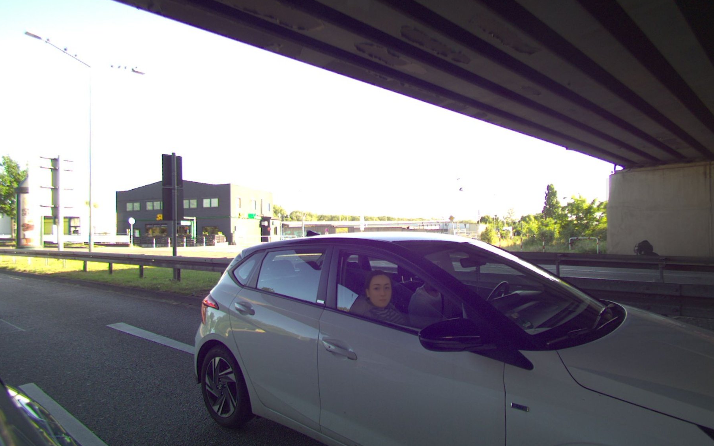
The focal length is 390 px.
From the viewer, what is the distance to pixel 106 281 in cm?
1079

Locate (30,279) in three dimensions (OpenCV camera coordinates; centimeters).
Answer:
(-1139, 193, 1366)

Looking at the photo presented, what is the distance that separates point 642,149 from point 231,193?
41.4 meters

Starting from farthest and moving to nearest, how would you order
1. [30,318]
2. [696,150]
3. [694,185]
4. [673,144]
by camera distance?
1. [694,185]
2. [696,150]
3. [673,144]
4. [30,318]

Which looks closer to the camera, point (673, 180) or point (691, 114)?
point (691, 114)

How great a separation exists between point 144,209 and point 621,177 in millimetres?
51859

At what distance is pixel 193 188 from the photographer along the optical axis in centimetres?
4933

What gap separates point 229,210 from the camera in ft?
157

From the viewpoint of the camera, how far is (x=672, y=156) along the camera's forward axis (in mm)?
19481

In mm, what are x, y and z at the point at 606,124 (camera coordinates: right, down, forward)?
(8547, -3300, 13540)

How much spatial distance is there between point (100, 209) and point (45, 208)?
5264 centimetres

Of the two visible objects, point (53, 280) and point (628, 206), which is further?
point (628, 206)

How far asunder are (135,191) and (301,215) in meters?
32.0

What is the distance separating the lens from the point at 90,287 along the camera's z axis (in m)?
11.0

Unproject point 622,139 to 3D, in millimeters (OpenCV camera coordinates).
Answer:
(10536, -3218, 15718)

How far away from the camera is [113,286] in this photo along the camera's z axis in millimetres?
10242

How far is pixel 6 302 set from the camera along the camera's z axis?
8.84m

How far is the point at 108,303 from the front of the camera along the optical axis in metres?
8.43

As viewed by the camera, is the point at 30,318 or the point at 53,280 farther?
the point at 53,280

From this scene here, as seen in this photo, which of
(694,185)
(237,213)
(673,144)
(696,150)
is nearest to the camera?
(673,144)

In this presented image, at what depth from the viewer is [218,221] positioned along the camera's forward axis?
4792 cm

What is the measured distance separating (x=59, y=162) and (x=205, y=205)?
1107 inches

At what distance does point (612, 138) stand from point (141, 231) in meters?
52.4
